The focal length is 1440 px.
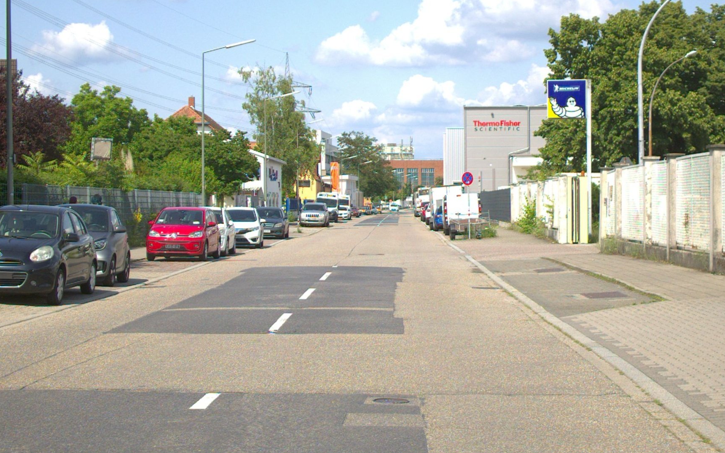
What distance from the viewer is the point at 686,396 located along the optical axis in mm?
11180

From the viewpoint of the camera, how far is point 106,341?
15685 millimetres

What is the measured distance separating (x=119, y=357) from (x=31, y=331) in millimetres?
3513

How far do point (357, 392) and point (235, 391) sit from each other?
99 centimetres

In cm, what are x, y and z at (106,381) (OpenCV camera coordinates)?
(-216, 130, 1219)

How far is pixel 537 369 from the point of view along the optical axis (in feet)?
42.6

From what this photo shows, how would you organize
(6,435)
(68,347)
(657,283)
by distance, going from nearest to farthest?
(6,435)
(68,347)
(657,283)

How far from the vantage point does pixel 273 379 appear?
1231 cm

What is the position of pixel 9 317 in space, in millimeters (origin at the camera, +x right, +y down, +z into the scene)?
(-4714, 1211, 19336)

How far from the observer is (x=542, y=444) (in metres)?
9.20

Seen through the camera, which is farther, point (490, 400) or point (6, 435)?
point (490, 400)

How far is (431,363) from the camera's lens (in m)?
13.4

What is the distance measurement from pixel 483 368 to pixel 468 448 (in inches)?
162

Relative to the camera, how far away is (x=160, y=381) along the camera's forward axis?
1211cm

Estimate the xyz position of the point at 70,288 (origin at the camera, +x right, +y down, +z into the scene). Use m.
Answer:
(-4.55, 0.97, 22.54)

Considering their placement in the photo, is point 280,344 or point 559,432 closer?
point 559,432

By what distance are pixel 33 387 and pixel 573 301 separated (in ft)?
38.5

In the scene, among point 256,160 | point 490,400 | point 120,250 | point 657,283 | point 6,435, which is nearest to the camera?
point 6,435

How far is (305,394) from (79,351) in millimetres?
4027

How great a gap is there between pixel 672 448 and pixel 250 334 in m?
7.87

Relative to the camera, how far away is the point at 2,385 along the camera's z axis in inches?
470

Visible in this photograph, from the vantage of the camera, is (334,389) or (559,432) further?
(334,389)

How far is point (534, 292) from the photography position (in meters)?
24.9
